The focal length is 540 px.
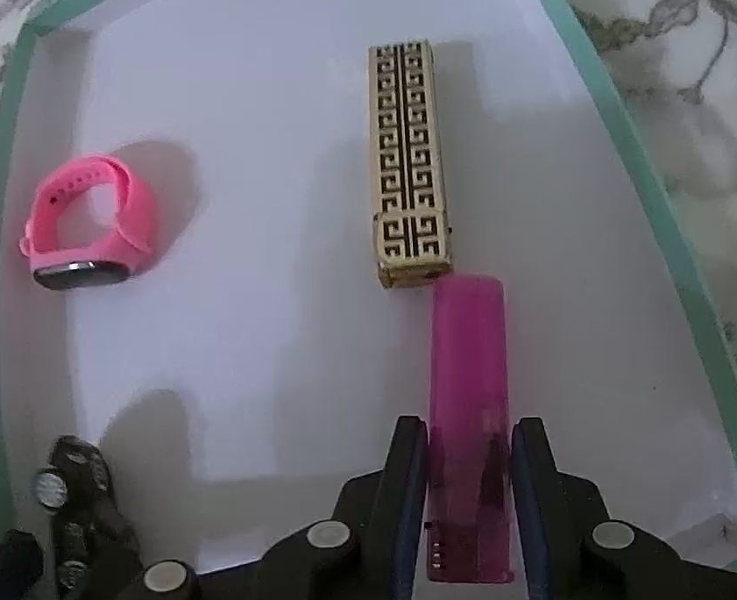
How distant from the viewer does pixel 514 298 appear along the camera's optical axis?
0.491 ft

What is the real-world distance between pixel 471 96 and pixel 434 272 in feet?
0.22

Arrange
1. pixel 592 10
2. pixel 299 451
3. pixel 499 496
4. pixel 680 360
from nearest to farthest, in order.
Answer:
pixel 499 496 → pixel 680 360 → pixel 299 451 → pixel 592 10

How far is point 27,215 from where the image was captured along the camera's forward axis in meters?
0.20

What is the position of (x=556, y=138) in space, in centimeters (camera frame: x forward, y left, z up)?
(16.0, -5.9, 5.2)

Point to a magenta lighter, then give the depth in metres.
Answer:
(469,375), 0.123 metres

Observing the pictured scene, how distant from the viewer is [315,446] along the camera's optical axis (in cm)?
15.2

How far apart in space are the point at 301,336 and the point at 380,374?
0.088ft

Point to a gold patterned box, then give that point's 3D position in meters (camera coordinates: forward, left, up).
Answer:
(410, 160), at (0.151, -0.011, 0.040)

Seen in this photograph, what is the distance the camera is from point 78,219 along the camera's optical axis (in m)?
0.20

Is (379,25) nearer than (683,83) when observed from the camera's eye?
No

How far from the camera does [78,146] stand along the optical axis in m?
0.21

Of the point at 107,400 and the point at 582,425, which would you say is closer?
the point at 582,425

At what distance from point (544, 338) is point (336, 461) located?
6.9 centimetres

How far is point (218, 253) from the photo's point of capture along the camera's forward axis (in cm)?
17.6

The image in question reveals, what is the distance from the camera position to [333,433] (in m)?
0.15

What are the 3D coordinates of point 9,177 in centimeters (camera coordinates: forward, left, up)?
(19.6, 16.2, 5.1)

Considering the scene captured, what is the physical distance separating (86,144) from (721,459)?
0.867ft

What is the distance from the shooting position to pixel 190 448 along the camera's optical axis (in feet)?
0.53
